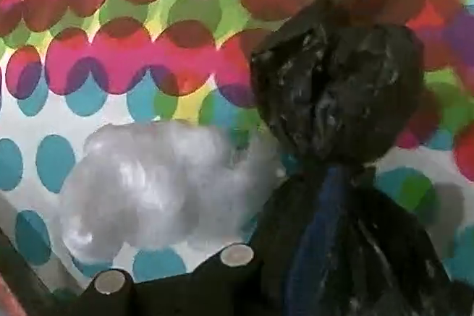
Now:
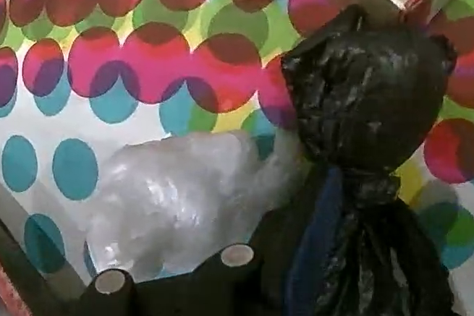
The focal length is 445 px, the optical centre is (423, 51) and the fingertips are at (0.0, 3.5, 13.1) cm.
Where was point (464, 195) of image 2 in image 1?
[419, 159]
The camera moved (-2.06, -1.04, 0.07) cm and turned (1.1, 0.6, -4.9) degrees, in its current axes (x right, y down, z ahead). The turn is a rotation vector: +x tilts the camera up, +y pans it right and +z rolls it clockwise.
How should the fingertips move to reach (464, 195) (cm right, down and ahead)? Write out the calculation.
Same point in image 1: (419, 159)
Lens distortion: small
With the camera's turn undone = (419, 159) rotated by (-1.1, -0.6, 4.9) degrees = (405, 167)
Shift in x = 405 − 464 = -59 px
Pixels from centre = 405 − 423 = -18 px
Depth = (focal length × move right − pixels from centre × move ahead) / shift = (445 × (-2.06) − (-18) × 0.07) / (-59) = (-916.7 − (-1.26)) / (-59) = -915.44 / (-59) = 15.5 cm
Right of the camera ≈ 1.5 cm
Down from the camera ≈ 5.2 cm
From the fingertips = (right, down, depth) − fingertips = (1.5, 5.2, 15.5) − (0.0, 3.5, 13.1) = (1.5, 1.7, 2.4) cm
Would the fingertips close on that exact spot? no
